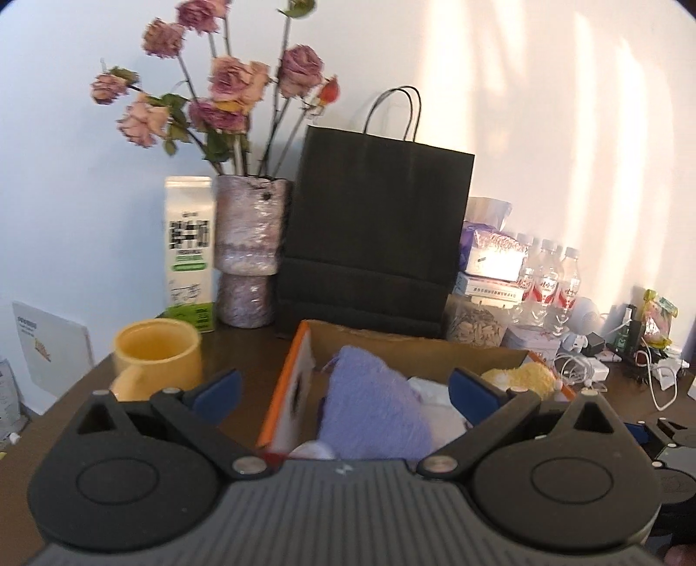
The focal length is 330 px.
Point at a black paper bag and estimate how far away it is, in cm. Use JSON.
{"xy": [378, 209], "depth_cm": 45.6}
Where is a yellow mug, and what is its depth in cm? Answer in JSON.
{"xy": [141, 370], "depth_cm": 24.6}
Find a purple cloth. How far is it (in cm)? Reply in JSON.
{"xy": [373, 417], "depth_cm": 26.0}
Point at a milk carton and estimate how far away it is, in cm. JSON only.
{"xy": [189, 215], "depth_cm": 40.6}
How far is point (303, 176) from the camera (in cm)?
44.7
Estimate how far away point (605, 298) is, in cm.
60.3
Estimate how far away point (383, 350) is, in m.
0.40
